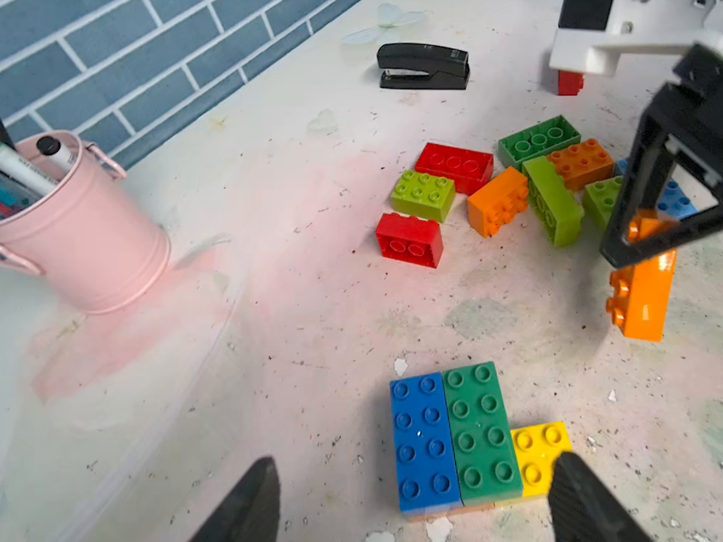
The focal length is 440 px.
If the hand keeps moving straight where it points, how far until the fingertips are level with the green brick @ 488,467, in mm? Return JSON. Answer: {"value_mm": 85}
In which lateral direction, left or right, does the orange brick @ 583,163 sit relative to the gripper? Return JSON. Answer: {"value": "right"}
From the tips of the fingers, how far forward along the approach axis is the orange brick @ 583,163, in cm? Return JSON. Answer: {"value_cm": 27.7}
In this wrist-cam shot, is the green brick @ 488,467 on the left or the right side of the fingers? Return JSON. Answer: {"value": "right"}
